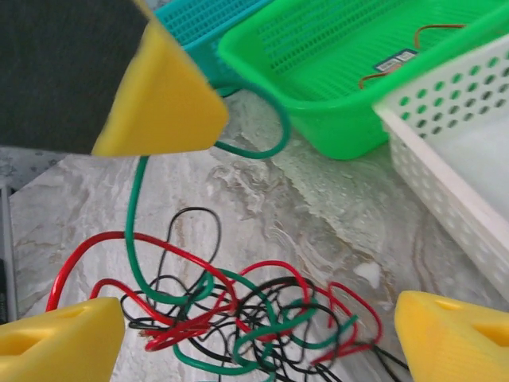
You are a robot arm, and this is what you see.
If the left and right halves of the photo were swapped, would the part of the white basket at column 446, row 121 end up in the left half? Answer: Yes.
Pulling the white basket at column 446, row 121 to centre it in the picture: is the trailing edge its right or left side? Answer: Right.
